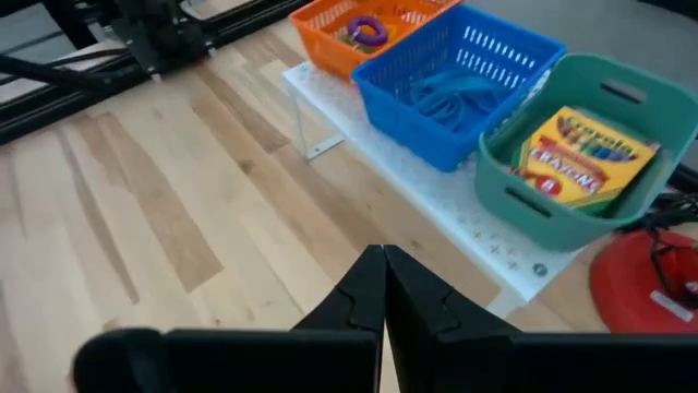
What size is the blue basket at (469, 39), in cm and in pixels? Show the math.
True span ≈ 15.3 cm
Edges: (389, 136), (502, 20)
Span in the image = √((502 - 389)² + (136 - 20)²) = 162 px
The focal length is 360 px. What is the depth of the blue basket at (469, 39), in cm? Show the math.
Depth = focal length · true span / span in the image = 360 · 15.3 / 162 = 34.0 cm
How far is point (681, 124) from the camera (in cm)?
25.7
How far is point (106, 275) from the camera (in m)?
0.411
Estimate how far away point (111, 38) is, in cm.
69.1
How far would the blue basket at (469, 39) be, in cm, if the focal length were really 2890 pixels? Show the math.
Depth = focal length · true span / span in the image = 2890 · 15.3 / 162 = 272.9 cm
